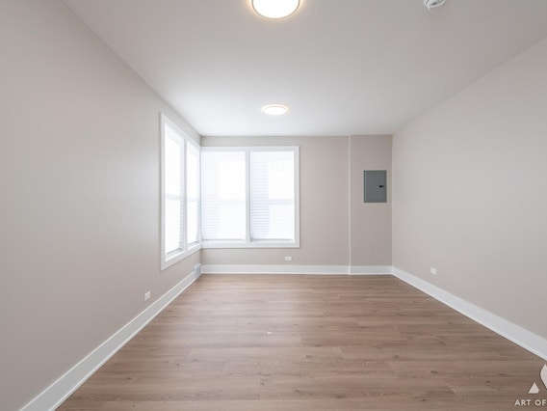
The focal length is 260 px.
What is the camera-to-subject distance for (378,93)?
326 centimetres

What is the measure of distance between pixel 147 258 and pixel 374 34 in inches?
124

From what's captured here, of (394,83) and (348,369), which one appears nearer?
(348,369)

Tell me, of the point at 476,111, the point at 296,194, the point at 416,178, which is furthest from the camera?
the point at 296,194

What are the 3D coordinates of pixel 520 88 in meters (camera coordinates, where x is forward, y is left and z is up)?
(2.45, -2.34, 1.11)

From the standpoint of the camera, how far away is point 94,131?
214 cm

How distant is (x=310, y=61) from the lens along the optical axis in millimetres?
2537

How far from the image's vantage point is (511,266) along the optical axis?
8.33 ft

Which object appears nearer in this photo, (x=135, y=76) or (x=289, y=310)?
(x=135, y=76)

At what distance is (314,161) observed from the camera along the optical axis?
520cm

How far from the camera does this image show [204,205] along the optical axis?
529 centimetres

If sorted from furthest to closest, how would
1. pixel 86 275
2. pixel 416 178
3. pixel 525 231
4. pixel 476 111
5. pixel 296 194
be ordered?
pixel 296 194
pixel 416 178
pixel 476 111
pixel 525 231
pixel 86 275

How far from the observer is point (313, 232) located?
523 cm

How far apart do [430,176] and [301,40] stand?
2815 mm

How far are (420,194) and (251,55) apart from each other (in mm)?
3280

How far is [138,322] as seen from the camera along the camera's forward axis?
9.16 feet

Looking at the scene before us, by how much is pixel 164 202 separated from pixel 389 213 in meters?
4.04

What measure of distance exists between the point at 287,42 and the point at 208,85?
118 cm

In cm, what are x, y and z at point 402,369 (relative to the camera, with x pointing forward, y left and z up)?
(208, -103, -131)

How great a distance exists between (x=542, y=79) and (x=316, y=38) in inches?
78.8

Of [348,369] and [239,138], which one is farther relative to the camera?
[239,138]

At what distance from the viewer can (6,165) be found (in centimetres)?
145

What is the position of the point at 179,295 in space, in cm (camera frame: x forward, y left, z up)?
(390, 139, -133)
